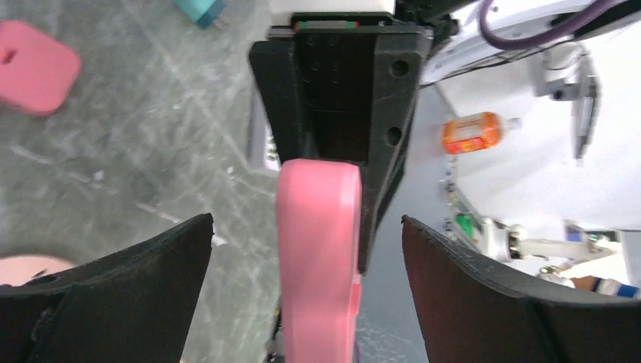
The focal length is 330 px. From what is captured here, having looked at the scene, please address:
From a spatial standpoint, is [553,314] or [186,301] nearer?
[553,314]

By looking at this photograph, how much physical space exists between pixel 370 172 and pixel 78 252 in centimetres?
27.0

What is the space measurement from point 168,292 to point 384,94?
0.119m

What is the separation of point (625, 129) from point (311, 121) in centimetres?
160.7

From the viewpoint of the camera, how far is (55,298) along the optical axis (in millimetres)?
61

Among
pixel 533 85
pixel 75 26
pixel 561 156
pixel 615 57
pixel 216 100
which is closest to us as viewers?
pixel 75 26

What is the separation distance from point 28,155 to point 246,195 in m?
0.218

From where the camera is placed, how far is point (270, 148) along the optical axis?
42.3 centimetres

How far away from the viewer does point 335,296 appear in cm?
13.6

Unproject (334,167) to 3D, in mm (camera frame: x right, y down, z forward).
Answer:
(6, -6, 130)

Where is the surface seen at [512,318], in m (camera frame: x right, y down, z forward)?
(0.038, 0.027, 0.064)

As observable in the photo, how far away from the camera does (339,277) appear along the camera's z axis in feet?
0.432

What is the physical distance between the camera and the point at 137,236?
0.318m

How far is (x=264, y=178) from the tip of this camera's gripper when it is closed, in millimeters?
307

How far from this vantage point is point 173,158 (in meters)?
0.356

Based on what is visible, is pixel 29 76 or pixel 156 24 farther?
pixel 156 24

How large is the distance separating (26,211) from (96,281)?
26.1 cm

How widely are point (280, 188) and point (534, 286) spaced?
86 millimetres

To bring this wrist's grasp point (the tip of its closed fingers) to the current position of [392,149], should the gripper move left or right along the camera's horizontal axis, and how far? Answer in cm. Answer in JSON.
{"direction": "right", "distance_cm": 4.2}

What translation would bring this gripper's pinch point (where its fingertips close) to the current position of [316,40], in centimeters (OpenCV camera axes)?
(0.5, -8.4, 0.3)

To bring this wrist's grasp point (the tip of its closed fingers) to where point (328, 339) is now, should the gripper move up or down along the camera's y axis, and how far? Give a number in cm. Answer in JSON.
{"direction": "down", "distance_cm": 5.3}

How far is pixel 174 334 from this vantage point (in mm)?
112

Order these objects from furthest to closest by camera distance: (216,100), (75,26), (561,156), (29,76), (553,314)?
(561,156)
(216,100)
(75,26)
(29,76)
(553,314)

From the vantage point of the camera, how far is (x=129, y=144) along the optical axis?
32.4 centimetres

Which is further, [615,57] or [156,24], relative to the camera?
[615,57]

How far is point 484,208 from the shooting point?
2.156m

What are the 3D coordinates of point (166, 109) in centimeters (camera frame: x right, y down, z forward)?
(-16.9, -8.2, 35.8)
